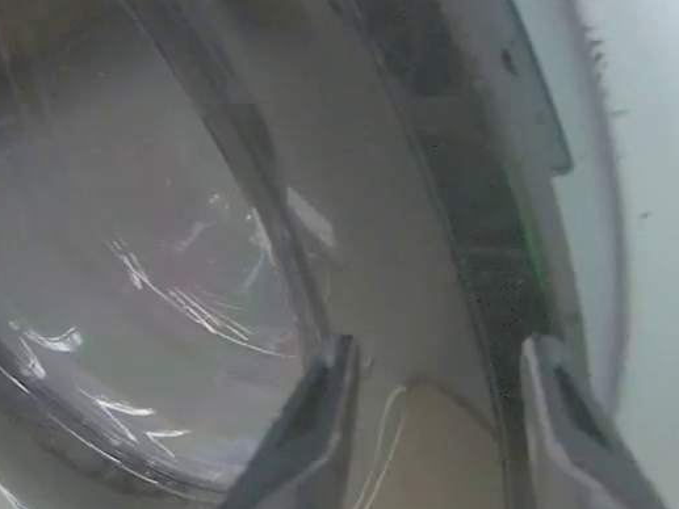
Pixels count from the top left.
**Determine whether pixel (70, 394) is located at a distance greater than 20 inches from the camera. Write 1 for yes and 0 for no.**
0

**What's the depth to pixel (628, 19)?**
4.7 inches

**Work out how far pixel (373, 219) is from the camera's viewpoint.**
4.9 inches

**Compare pixel (675, 36) with pixel (150, 451): which one is closer to the camera?**
Pixel (675, 36)

**How much distance separates the camera from pixel (46, 365)?**
15.7 inches

